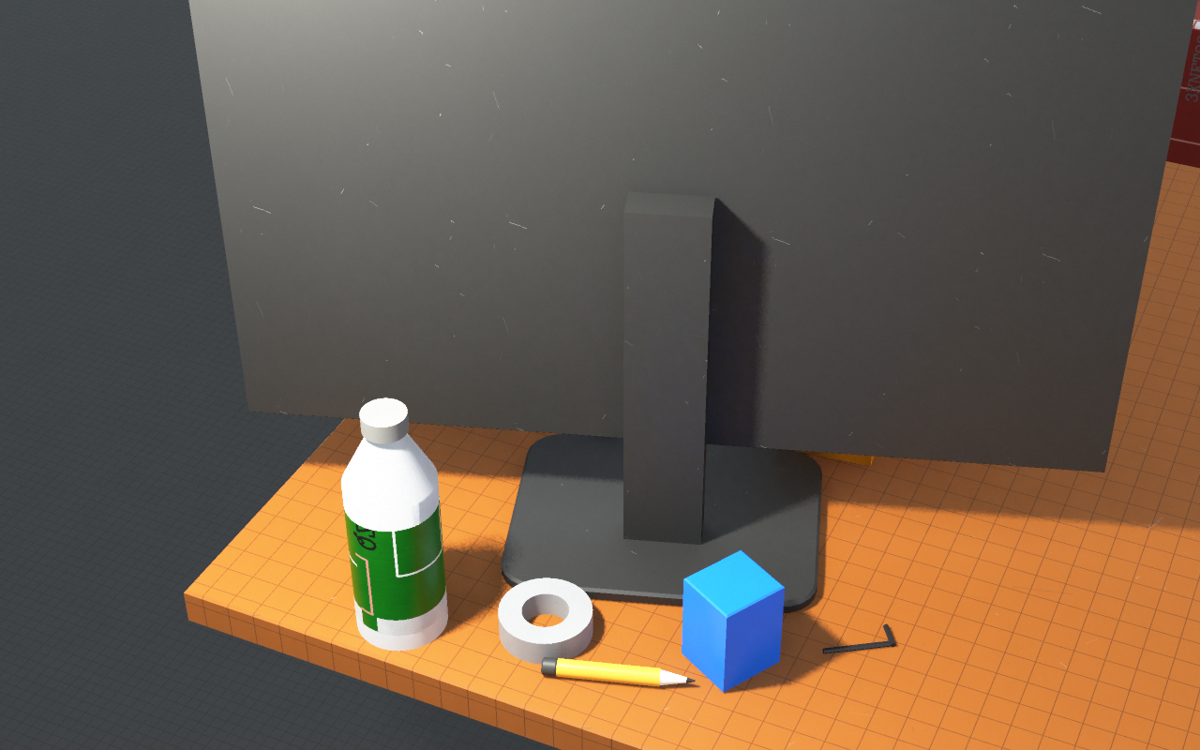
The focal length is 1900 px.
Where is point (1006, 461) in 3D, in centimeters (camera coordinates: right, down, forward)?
(27.7, 5.9, 129.6)

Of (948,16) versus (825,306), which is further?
(825,306)

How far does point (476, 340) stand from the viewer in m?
1.289

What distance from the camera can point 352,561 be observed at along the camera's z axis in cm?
124.2

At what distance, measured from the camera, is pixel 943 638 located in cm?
127.6

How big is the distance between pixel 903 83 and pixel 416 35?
29.5 centimetres

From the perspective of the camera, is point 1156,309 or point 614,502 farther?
point 1156,309

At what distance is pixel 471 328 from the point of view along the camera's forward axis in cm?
128.4

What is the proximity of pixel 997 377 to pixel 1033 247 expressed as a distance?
10.3 cm

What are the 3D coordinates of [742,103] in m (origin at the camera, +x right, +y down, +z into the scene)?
(0.086, -0.165, 1.158)

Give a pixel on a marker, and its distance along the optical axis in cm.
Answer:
[609, 672], 123.9 cm

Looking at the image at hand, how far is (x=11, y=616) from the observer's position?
91.07 inches

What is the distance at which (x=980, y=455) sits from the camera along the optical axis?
50.99 inches

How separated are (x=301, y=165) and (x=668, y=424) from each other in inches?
11.67

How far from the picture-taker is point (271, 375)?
4.360ft

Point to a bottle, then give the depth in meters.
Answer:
(394, 532), 1.208 meters

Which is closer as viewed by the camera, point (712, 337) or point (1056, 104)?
point (1056, 104)

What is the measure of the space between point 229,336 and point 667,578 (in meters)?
1.598

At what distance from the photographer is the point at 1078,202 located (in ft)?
3.839
